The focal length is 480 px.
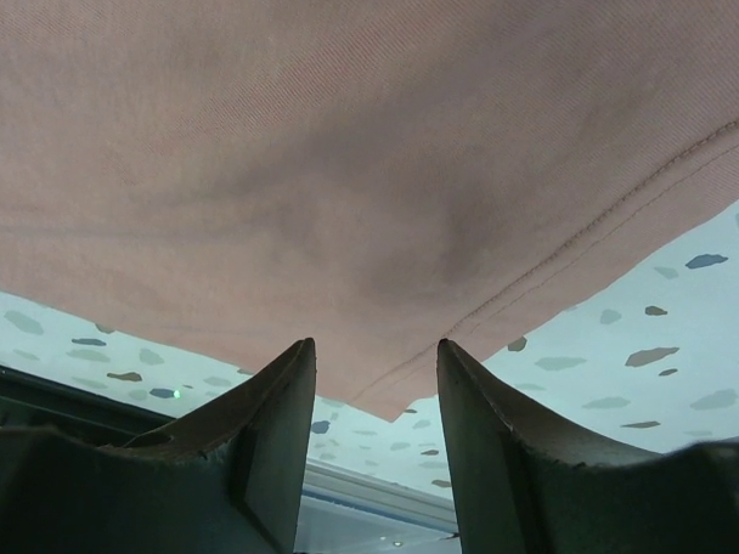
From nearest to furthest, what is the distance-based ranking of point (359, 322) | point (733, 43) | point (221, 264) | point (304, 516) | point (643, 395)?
point (733, 43), point (221, 264), point (359, 322), point (643, 395), point (304, 516)

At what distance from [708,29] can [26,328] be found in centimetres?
26.8

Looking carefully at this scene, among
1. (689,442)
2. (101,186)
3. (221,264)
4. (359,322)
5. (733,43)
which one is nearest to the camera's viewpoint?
(733,43)

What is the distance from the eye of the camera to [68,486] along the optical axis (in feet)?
0.123

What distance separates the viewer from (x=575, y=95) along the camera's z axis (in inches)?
4.36

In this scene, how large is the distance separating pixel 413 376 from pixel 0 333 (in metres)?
0.195

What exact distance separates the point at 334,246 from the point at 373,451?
19.1cm

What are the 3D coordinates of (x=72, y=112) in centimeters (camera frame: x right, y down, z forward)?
(-7.8, -4.3, 12.7)

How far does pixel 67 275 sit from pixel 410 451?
213mm

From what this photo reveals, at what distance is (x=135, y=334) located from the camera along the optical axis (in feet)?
0.703

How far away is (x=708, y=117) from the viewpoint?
11.1 cm

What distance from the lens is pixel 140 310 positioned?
0.198 m

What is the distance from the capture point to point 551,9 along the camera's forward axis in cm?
9.7

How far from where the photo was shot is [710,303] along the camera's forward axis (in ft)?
0.536

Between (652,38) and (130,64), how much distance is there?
0.117m

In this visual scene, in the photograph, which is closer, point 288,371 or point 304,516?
point 288,371

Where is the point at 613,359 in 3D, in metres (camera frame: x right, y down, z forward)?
(0.102, 0.034, 0.196)

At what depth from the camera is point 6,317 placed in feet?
0.696

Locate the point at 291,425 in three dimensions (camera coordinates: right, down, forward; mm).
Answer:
(-18, 33, 106)

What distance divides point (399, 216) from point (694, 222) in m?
0.086

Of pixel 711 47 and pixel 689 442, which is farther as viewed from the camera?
pixel 689 442

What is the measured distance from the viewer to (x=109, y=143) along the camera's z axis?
0.440 ft

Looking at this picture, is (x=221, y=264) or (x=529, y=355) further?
(x=529, y=355)
